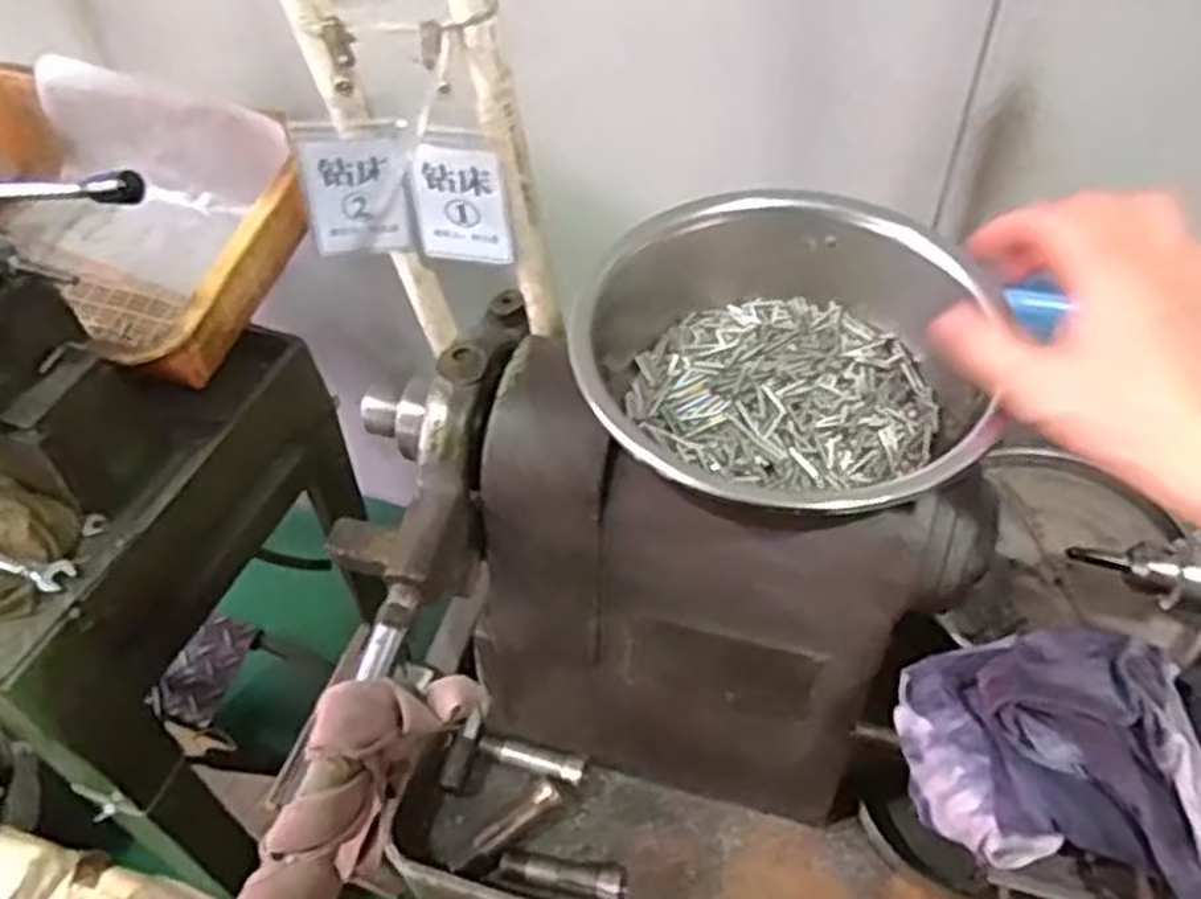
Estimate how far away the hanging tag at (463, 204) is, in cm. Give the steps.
Edge pixels: (463, 148), (463, 261)
True span ≈ 7.2 cm
Span in the image = 261 − 148 = 113 px
Focal length ≈ 970 px
Depth = focal length × true span ÷ span in the image = 970 × 7.2 ÷ 113 = 61.8 cm
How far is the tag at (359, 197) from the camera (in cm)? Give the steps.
Edge pixels: (324, 127), (324, 255)
True span ≈ 8.2 cm
Span in the image = 255 − 127 = 128 px
Depth = focal length × true span ÷ span in the image = 970 × 8.2 ÷ 128 = 62.1 cm
